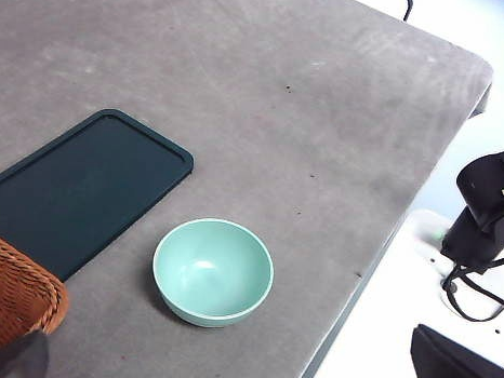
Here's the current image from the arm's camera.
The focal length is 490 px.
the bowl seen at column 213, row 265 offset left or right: 2.2 cm left
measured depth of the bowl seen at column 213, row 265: 54.1 cm
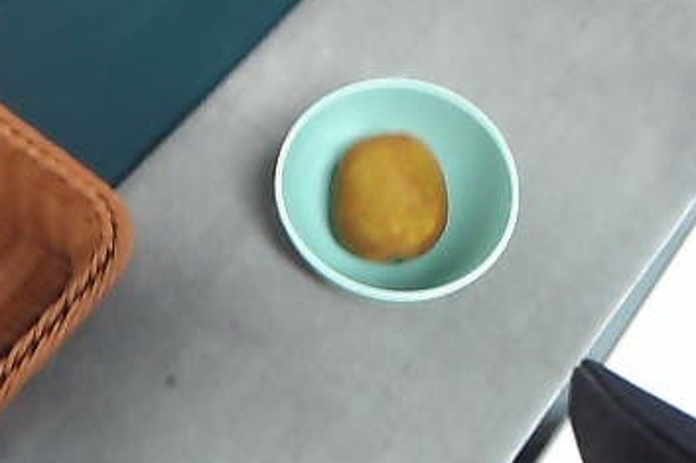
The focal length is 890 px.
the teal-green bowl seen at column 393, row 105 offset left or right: 8.1 cm right
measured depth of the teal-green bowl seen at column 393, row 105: 48.9 cm
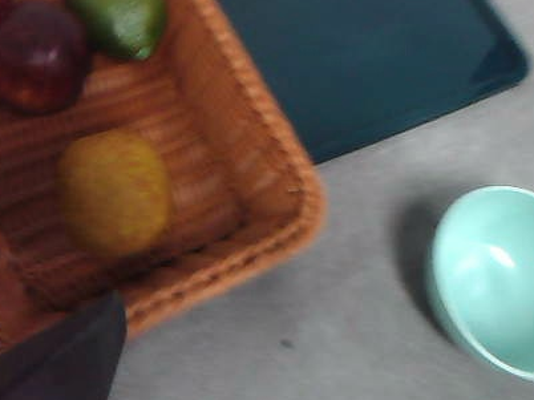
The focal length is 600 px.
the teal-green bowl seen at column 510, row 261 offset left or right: 11.4 cm right
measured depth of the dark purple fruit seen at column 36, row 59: 33.4 cm
